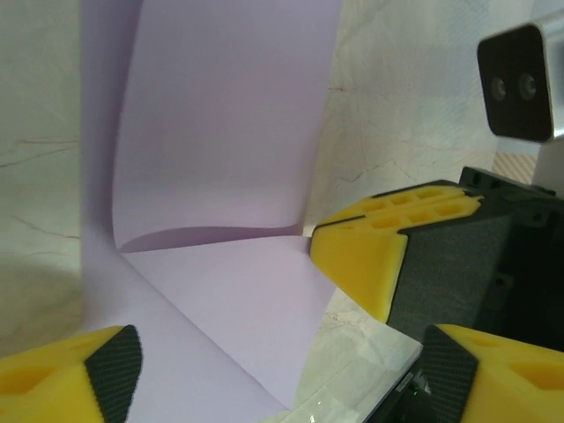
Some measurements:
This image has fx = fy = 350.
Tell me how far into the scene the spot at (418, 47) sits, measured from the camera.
about 0.222 m
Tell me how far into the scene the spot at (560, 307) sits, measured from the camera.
about 0.113 m
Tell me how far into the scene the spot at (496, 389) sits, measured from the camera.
about 0.063 m
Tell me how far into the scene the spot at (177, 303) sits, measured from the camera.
about 0.120 m
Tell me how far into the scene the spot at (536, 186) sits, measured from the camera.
about 0.149 m
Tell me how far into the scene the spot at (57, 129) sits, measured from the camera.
about 0.080 m
